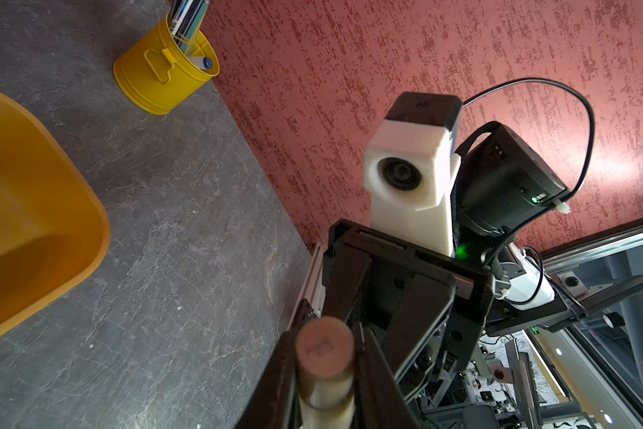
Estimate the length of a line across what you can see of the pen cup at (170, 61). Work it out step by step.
Physical span ≈ 14.6 cm
Opposite edges: (127, 95), (204, 36)
Span in the image = √((204 − 127)² + (95 − 36)²) = 97 px
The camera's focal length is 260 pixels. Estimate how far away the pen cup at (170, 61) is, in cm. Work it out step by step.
Depth = focal length × physical span ÷ span in the image = 260 × 14.6 ÷ 97 = 39.1 cm
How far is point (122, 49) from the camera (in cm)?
41.3
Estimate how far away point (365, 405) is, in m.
0.06
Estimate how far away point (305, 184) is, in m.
0.74
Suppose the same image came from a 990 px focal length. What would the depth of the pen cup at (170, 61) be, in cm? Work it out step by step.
Depth = focal length × physical span ÷ span in the image = 990 × 14.6 ÷ 97 = 149.0 cm
